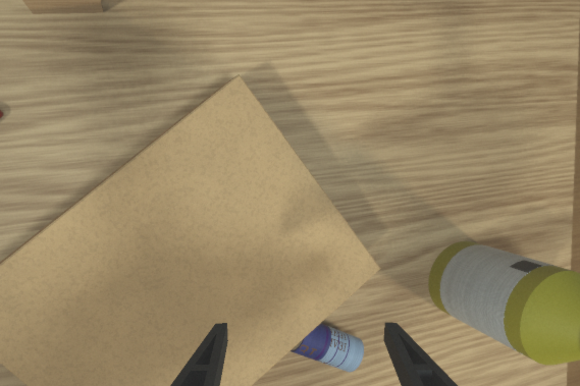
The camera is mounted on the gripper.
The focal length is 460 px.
### For a straight-on approach to the battery at (331, 347), what lateral and vertical repositioning does the gripper need first in centimeters? Return JSON. Count left and down as positive.
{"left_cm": -2.7, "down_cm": 8.6}

### Before grasping the surface at (499, 81), what lateral and vertical alignment move is needed in centimeters? Return JSON. Count left and down as positive.
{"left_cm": -16.1, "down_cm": -9.1}

### Work out how far the box at (169, 273) is from the camera's viewpoint. Report lengths in centimeters. Return JSON.
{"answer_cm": 25.4}

### Looking at the wrist camera feed, what's the up/down separation between the surface at (210, 184) and the gripper's pointing line in centimeters? Return JSON. Count down as positive.
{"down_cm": -3.8}

